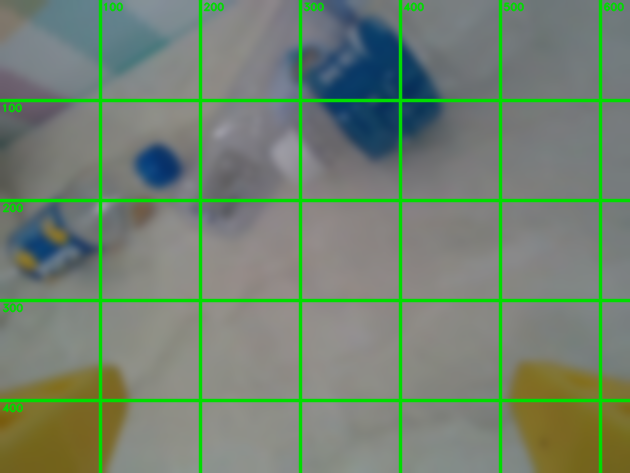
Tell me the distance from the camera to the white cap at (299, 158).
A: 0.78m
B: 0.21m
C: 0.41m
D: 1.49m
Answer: B: 0.21m
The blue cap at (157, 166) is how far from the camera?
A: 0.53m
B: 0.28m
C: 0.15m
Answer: B: 0.28m
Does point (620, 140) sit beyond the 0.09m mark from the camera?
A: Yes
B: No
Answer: A: Yes
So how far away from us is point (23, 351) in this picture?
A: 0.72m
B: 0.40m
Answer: B: 0.40m
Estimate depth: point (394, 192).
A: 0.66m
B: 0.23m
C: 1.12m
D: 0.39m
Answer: B: 0.23m
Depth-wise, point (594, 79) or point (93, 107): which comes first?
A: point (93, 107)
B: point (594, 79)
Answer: B: point (594, 79)
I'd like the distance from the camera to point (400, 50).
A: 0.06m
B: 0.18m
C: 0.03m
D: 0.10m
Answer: B: 0.18m
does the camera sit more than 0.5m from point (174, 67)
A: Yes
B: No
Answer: B: No
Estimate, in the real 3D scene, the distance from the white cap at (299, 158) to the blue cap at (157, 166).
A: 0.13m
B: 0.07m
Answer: A: 0.13m
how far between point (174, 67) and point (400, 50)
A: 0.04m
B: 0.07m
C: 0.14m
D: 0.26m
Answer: D: 0.26m
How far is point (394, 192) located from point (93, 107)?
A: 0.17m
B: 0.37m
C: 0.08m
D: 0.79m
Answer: B: 0.37m
